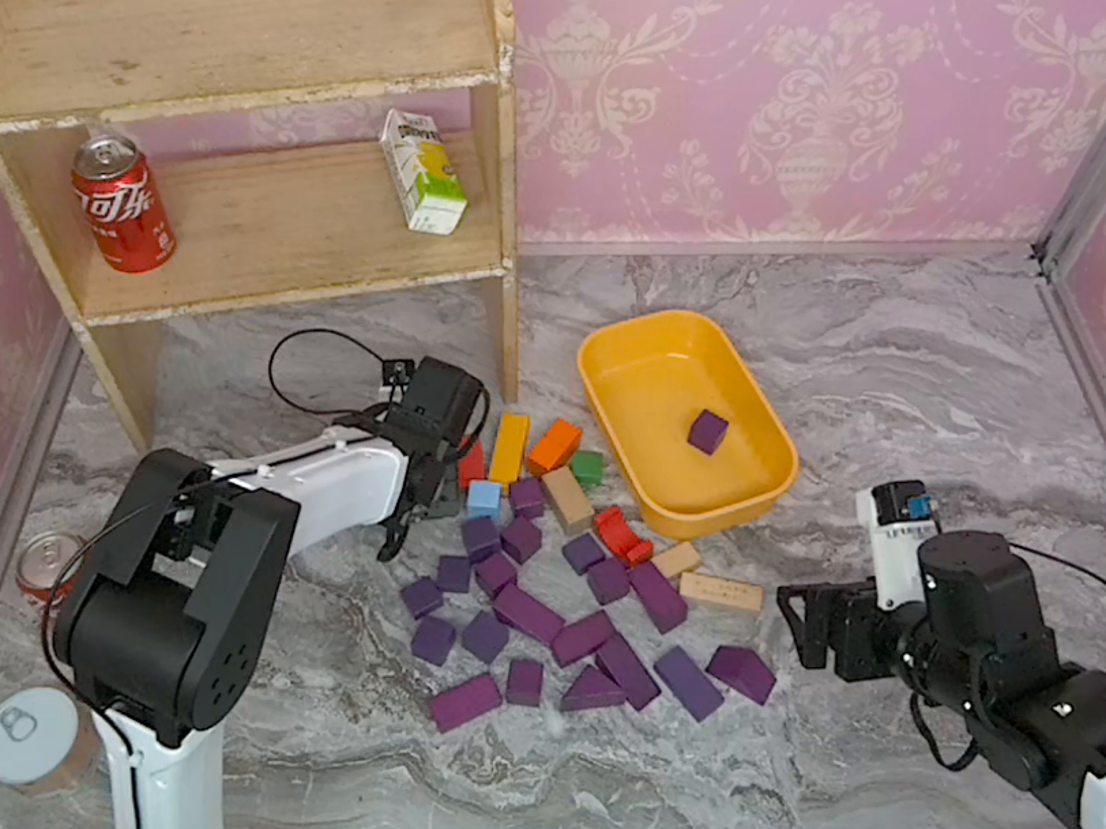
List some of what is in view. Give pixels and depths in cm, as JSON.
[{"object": "purple brick", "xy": [696, 692], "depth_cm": 88.7}, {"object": "purple brick", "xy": [743, 670], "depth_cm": 88.0}, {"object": "small red brick", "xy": [612, 526], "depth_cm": 98.9}, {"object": "orange brick", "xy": [560, 445], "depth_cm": 103.0}, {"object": "engraved natural wood brick", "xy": [693, 588], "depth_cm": 94.2}, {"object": "purple brick centre long", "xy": [527, 615], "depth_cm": 92.5}]
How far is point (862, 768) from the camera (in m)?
0.853
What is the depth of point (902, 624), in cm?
72.8
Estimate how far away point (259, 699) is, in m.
0.891
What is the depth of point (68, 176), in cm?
84.4
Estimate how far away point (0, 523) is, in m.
1.053
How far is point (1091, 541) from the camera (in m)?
0.987
